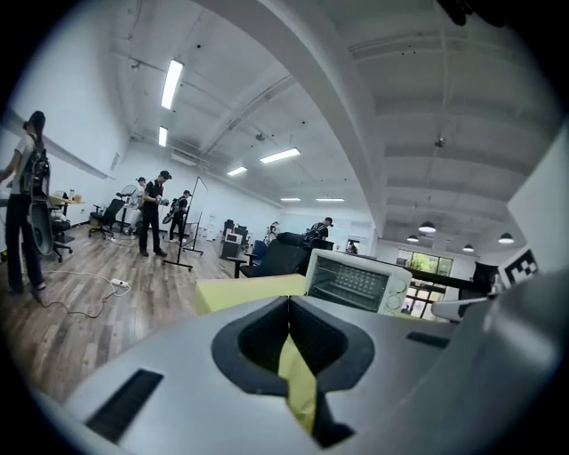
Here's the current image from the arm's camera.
Pixel (296, 214) lies at roughly 5.9 meters from the camera.
Of pixel (187, 164) and pixel (361, 268), the shallower in depth is pixel (361, 268).
Pixel (345, 147) and pixel (315, 137) differ in depth, and the closer of them is pixel (345, 147).
